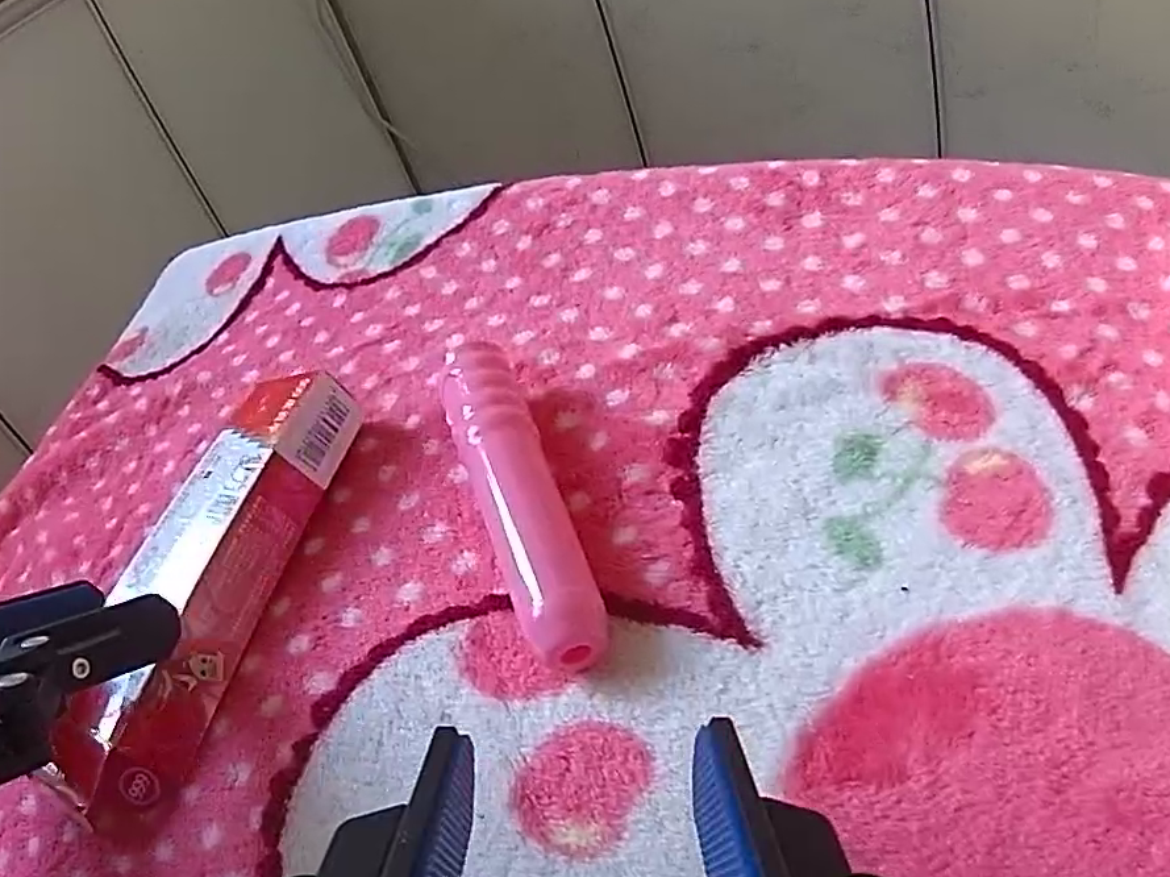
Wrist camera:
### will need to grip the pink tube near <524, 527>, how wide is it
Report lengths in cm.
~2.1 cm.

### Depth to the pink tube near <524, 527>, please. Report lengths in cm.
~20.2 cm.

